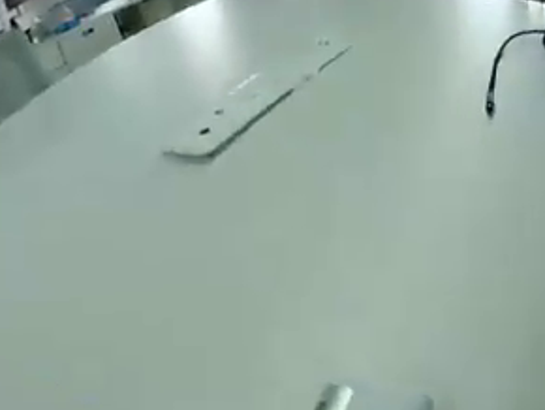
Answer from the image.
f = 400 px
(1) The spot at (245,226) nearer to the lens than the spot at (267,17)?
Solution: Yes.
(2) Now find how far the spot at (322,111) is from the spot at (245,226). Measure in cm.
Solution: About 14.1 centimeters.
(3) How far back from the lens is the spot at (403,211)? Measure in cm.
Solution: I'd estimate 21.5 centimeters.
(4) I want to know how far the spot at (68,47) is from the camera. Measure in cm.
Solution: Maybe 192.6 centimeters.
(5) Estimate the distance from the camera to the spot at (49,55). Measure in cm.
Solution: 185.3 centimeters or so.
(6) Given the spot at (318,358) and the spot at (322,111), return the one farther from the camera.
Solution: Probably the spot at (322,111).
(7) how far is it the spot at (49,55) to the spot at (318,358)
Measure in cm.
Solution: Just about 230.7 centimeters.
